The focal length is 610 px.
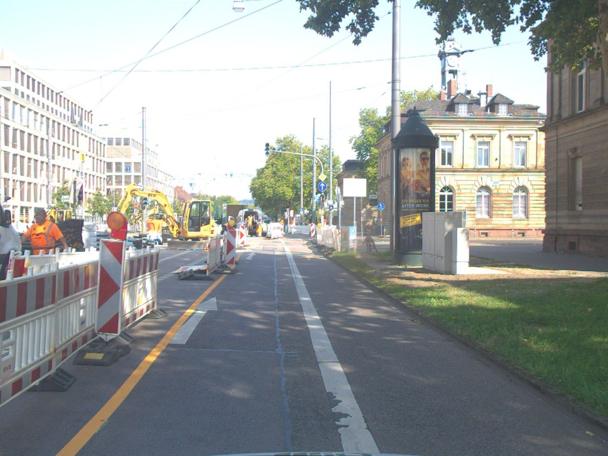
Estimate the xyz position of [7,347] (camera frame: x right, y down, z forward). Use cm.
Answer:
(-220, 84, 451)

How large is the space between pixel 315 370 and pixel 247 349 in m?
1.32

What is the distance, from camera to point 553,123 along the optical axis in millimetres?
27069

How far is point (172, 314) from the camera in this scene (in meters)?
10.2

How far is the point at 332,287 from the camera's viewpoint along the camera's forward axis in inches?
601

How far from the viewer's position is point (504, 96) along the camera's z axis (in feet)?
185

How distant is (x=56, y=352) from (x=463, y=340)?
5197 mm

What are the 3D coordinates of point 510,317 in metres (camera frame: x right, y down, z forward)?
(3.08, 1.26, 9.21)

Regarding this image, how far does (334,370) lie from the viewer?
6694mm

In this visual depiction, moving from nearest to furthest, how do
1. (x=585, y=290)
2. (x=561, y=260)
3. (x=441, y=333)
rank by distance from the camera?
(x=441, y=333)
(x=585, y=290)
(x=561, y=260)

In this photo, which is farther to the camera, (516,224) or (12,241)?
(516,224)

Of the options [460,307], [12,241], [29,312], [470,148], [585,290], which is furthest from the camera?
[470,148]

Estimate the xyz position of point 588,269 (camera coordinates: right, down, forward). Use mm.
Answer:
(7901, 1102, 17268)

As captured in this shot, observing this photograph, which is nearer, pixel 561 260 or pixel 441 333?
pixel 441 333

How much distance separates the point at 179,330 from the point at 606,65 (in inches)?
382

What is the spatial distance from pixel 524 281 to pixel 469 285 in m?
1.33

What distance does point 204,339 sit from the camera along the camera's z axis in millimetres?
8228

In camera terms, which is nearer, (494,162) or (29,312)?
(29,312)

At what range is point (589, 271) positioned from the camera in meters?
16.6

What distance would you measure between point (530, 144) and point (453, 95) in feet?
29.1

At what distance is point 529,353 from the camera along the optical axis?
22.7 feet

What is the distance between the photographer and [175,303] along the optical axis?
11339mm

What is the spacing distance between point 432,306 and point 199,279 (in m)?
7.39
